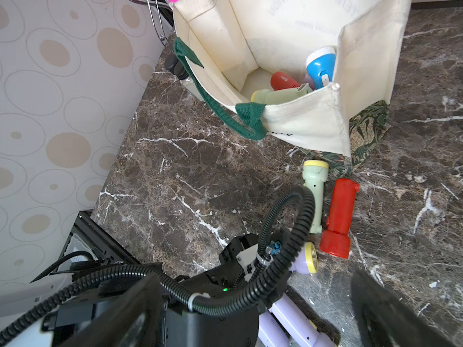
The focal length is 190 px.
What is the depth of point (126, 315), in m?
0.072
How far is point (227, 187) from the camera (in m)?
0.458
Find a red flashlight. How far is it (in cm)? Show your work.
Pixel: (336, 241)
Edges: (333, 254), (350, 179)
Size in pixels = √((350 − 333)² + (254 − 179)²) = 77 px
Actual size ≈ 11.8 cm
Distance from the camera = focal length × actual size / size in pixels = 190 × 11.8 / 77 = 29.1 cm
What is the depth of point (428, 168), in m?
0.318
